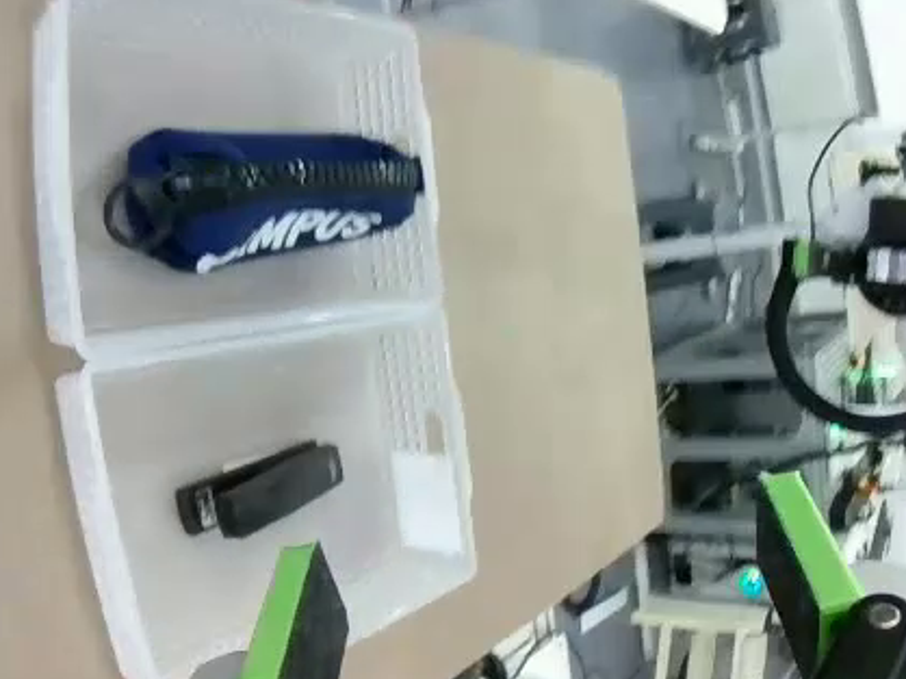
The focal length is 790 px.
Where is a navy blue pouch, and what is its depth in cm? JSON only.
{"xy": [206, 202], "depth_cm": 41.0}
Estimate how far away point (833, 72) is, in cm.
335.2
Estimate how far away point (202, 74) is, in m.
0.498
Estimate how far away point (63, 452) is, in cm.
40.5
